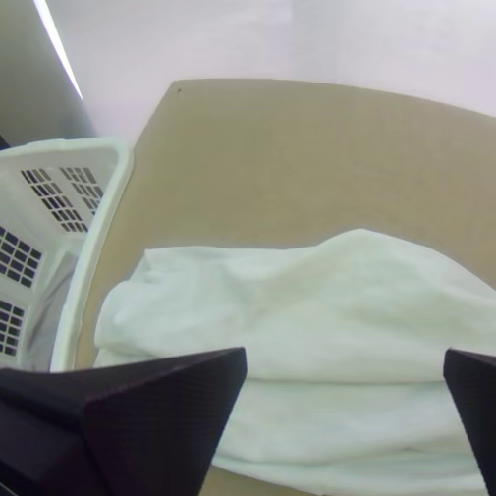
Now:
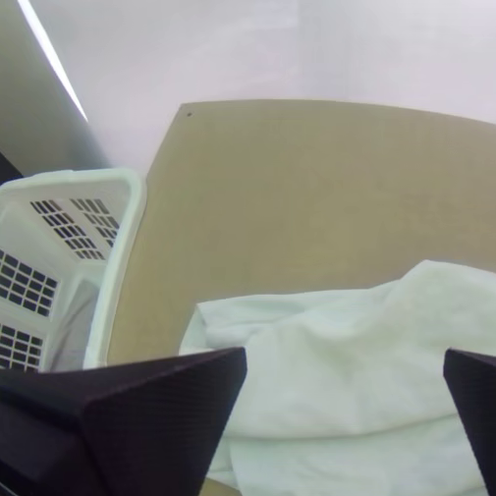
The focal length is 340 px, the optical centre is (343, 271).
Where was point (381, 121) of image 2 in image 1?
[365, 104]
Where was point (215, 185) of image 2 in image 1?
[199, 156]
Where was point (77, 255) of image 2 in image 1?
[62, 228]
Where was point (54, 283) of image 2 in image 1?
[38, 254]
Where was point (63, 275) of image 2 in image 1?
[47, 247]
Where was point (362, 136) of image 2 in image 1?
[346, 116]
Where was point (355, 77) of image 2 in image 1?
[344, 63]
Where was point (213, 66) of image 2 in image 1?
[207, 46]
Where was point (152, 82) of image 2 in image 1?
[147, 59]
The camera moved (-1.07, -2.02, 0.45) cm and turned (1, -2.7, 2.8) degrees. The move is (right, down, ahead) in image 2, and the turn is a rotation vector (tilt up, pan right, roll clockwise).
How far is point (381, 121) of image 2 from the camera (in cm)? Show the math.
Match in image 1: (365, 104)
Lens distortion: too large to triangulate
Estimated depth ≈ 39.2 cm
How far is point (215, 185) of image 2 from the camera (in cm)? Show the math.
Match in image 1: (199, 156)
Lens distortion: too large to triangulate
Estimated depth ≈ 35.0 cm
